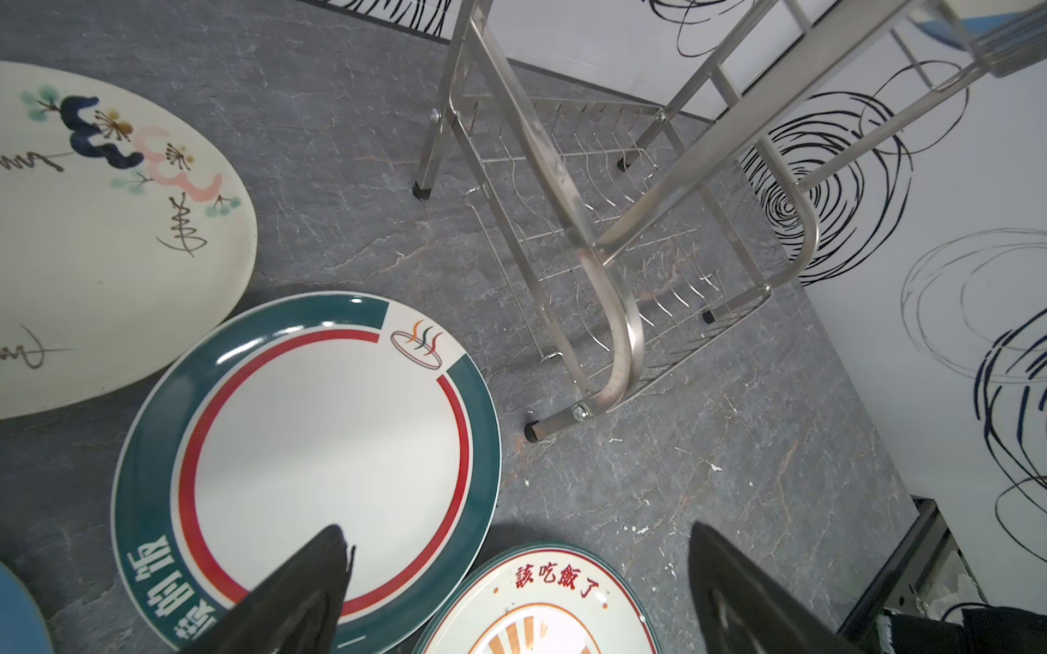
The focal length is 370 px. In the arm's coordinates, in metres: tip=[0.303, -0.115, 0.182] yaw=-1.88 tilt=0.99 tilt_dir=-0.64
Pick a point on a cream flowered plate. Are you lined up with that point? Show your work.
Cream flowered plate: pixel (101, 255)
Going straight down, the gripper lands at: (397, 531)
Offset right in the picture ≈ -0.186 m
Offset up in the picture ≈ 0.137 m
Picture right, in the arm's axes = (cos(yaw), sin(yaw)) = (cos(-1.88), sin(-1.88)) = (-0.304, -0.953)
Picture up, in the arm's axes = (-sin(yaw), cos(yaw)) = (0.953, -0.304)
Move = offset right × picture right + offset up × picture up = -0.186 × (-0.304, -0.953) + 0.137 × (0.953, -0.304) = (0.187, 0.136) m
Target = tip + move = (0.303, -0.115) + (0.187, 0.136) = (0.490, 0.021) m
Length of the move = √(0.187² + 0.136²) = 0.231 m
Lined up (within 0.02 m)? 0.231 ≥ 0.02, so no
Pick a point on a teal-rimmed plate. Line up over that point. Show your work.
Teal-rimmed plate: pixel (317, 453)
Going straight down, the gripper lands at: (397, 531)
Offset right in the picture ≈ -0.053 m
Offset up in the picture ≈ 0.042 m
Picture right, in the arm's axes = (cos(yaw), sin(yaw)) = (cos(-1.88), sin(-1.88)) = (-0.304, -0.953)
Picture up, in the arm's axes = (-sin(yaw), cos(yaw)) = (0.953, -0.304)
Move = offset right × picture right + offset up × picture up = -0.053 × (-0.304, -0.953) + 0.042 × (0.953, -0.304) = (0.056, 0.038) m
Target = tip + move = (0.303, -0.115) + (0.056, 0.038) = (0.359, -0.077) m
Length of the move = √(0.056² + 0.038²) = 0.068 m
Lined up already (within 0.02 m)? 0.068 ≥ 0.02, so no
